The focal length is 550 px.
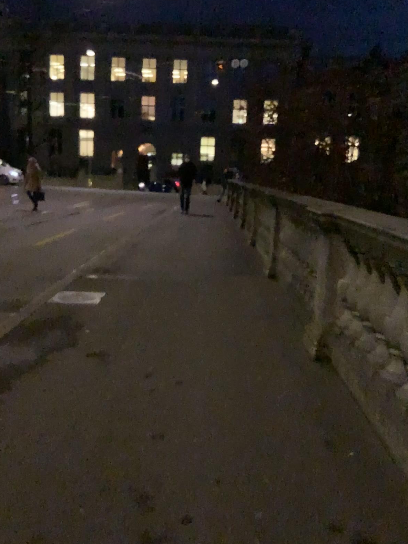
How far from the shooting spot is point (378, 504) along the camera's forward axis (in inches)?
87.6

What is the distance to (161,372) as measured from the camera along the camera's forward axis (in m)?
3.65

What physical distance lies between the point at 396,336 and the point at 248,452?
0.92 meters

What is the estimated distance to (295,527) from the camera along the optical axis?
2.07 meters

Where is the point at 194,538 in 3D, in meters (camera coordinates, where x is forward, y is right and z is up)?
(2.00, -0.03, -0.97)

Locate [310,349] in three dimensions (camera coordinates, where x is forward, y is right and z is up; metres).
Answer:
(3.99, 0.77, -0.56)

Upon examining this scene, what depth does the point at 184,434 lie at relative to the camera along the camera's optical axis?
2.79 m

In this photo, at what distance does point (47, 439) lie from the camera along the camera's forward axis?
2701 mm

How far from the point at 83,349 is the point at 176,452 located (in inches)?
66.0

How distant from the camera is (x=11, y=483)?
91.2 inches

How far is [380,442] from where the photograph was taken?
8.65 ft

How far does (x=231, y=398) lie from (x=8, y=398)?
1.30 m

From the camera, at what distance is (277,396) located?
3282mm

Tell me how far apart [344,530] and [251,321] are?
9.64 ft

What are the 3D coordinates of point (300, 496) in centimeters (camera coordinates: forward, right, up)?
(227, 40, -92)

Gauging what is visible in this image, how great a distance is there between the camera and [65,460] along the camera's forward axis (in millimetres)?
2512
